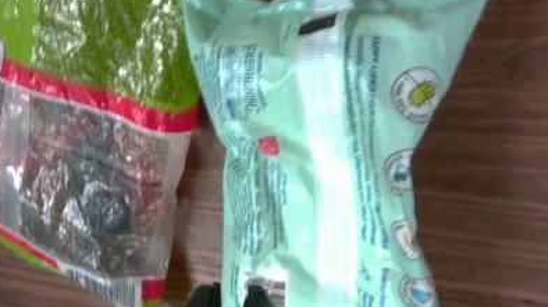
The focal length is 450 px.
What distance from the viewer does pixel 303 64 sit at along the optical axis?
0.382ft

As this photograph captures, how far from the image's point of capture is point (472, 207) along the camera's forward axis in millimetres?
148

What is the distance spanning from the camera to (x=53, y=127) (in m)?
0.166

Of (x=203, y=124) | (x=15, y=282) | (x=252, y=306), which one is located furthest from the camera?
(x=15, y=282)

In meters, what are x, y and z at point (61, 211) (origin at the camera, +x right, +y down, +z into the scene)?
(-0.085, 0.023, 0.173)

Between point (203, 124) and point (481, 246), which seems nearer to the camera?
point (481, 246)

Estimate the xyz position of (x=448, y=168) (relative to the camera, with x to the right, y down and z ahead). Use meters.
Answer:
(0.054, 0.005, 0.147)

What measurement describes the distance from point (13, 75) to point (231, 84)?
0.097 m

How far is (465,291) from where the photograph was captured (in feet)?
0.510

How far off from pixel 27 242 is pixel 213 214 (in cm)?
8.2

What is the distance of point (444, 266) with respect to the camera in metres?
0.155

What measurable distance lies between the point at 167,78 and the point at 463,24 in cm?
8.9

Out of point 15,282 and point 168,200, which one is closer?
point 168,200

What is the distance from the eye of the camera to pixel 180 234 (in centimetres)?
18.9

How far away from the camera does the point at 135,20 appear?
0.145 meters

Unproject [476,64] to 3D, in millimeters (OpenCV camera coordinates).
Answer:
(58, -26, 136)

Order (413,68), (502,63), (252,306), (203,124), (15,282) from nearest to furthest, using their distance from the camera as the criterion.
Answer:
(252,306) → (413,68) → (502,63) → (203,124) → (15,282)

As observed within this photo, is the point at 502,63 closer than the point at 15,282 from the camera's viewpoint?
Yes

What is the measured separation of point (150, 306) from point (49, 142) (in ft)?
0.256

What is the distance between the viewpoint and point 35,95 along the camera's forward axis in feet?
0.536

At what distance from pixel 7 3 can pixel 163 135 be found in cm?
7.8

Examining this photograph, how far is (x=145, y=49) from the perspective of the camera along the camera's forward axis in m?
0.147

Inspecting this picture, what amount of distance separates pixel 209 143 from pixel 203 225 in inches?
1.38
